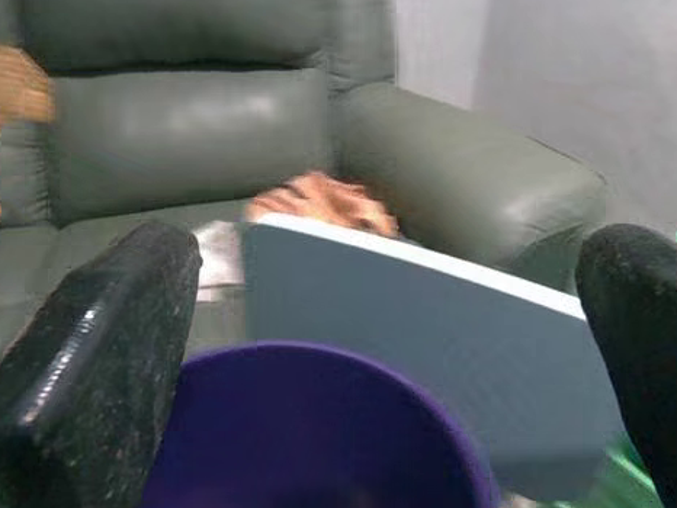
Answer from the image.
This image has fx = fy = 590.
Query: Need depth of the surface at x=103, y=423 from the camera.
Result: 6.6 centimetres
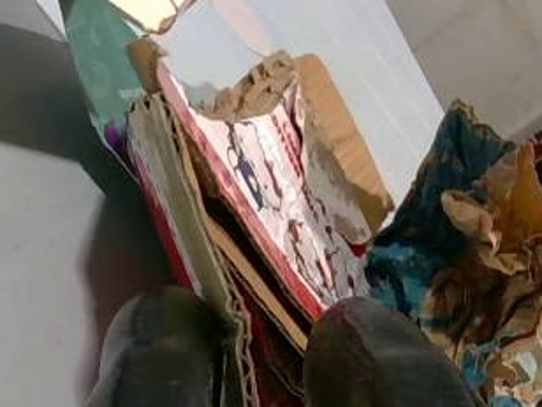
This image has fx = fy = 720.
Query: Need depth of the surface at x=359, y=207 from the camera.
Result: 25.8 centimetres
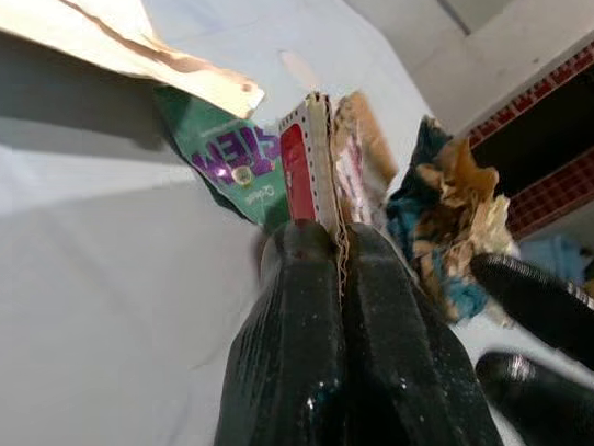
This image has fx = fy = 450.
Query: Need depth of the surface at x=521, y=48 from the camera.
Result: 92.2 centimetres
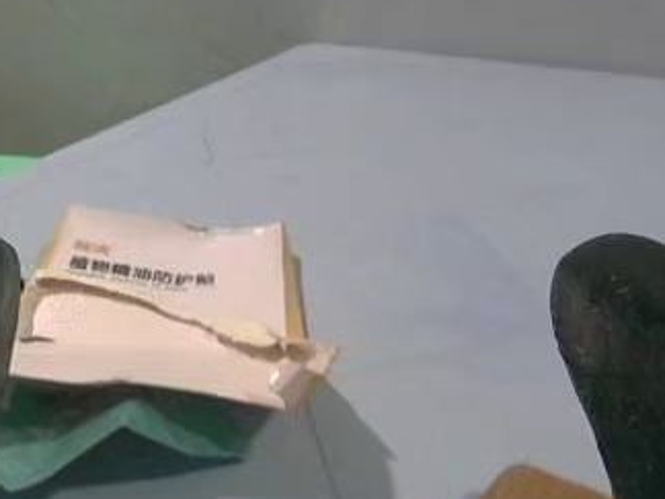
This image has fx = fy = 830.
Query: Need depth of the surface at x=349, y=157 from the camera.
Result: 48.0 centimetres
